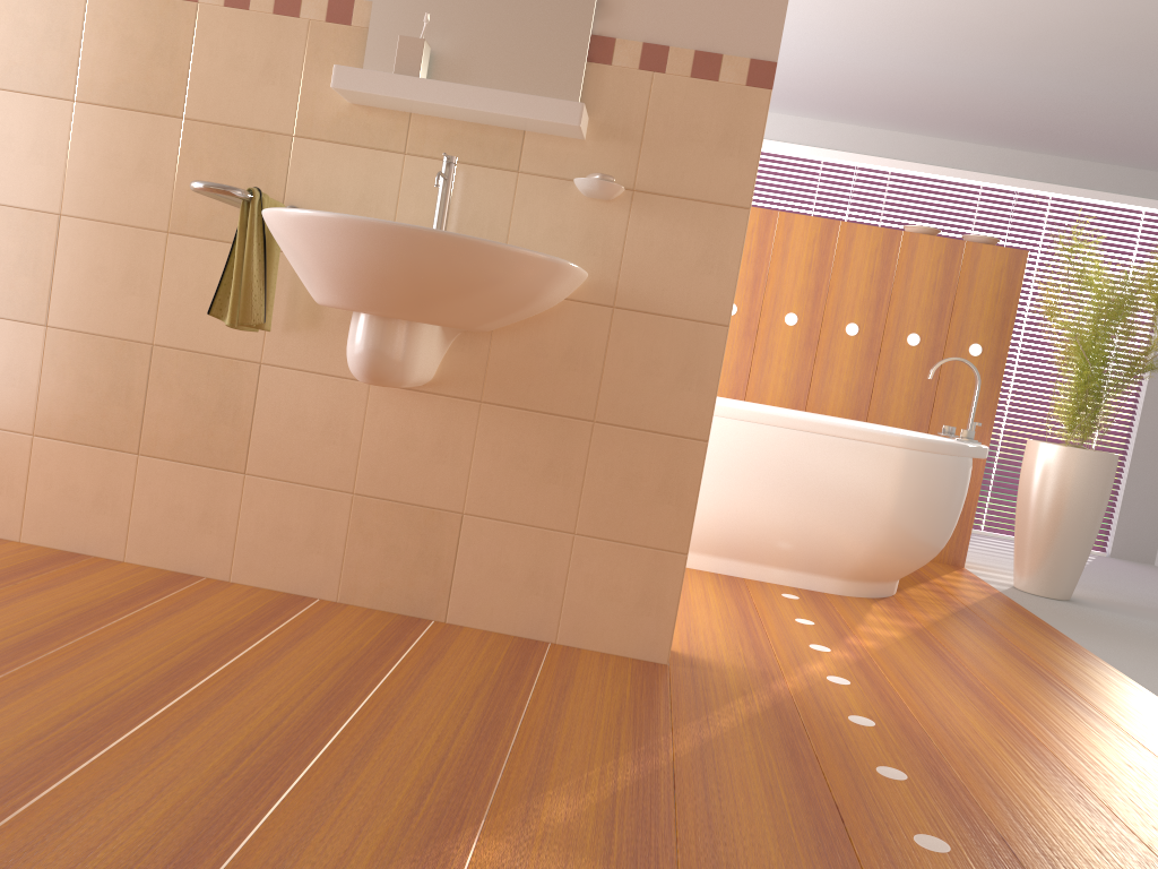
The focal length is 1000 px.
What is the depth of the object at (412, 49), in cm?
222.1
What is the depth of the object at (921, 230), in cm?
465.3
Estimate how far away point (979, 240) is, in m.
4.613
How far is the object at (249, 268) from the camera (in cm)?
218.5
